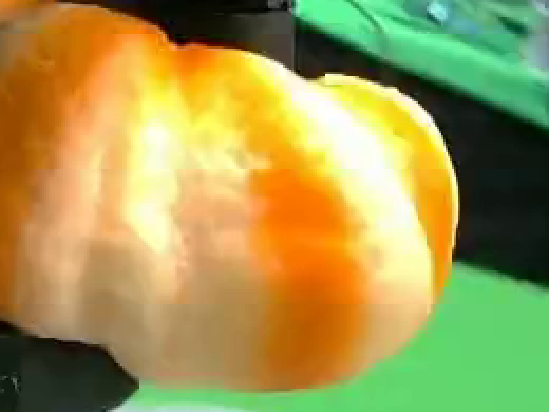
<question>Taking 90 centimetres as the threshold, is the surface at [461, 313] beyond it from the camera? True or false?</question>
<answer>False</answer>
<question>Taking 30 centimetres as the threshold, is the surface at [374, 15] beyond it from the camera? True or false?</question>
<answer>True</answer>
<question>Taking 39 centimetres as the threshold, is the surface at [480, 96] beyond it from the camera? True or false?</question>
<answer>True</answer>
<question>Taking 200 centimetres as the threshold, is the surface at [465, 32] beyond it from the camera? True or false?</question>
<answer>False</answer>
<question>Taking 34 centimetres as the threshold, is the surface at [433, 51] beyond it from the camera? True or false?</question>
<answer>True</answer>
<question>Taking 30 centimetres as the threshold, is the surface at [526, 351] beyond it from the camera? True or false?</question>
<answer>True</answer>
